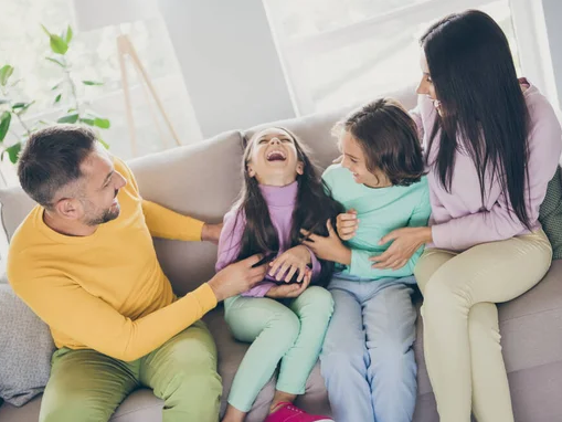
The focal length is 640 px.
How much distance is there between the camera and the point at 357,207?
1.94 metres

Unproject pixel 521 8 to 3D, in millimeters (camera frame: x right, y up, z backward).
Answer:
(1088, 916, -2888)

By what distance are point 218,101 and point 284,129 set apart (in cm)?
89

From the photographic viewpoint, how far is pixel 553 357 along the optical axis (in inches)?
63.6

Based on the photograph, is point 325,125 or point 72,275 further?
point 325,125

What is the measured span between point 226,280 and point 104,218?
1.23 feet

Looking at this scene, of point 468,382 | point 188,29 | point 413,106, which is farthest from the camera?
point 188,29

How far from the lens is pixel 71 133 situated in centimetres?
165

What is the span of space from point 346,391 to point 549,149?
81cm

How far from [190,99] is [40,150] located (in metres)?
1.32

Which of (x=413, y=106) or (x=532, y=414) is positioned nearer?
(x=532, y=414)

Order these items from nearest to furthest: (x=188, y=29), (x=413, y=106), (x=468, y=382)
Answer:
(x=468, y=382) → (x=413, y=106) → (x=188, y=29)

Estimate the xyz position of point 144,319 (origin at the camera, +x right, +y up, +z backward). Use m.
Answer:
(-0.37, -0.29, -1.71)

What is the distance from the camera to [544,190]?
1.67m

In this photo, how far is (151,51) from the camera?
3048mm

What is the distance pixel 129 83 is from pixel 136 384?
1.78m

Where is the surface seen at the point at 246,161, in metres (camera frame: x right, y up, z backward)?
(-0.11, 0.16, -2.02)

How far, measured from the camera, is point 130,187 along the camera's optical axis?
2004 millimetres

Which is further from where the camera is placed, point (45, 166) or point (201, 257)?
point (201, 257)

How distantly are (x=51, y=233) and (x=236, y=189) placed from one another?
0.64 meters

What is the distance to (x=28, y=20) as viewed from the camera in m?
3.04

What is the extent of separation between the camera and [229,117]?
9.50ft

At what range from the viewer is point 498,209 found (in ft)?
5.62
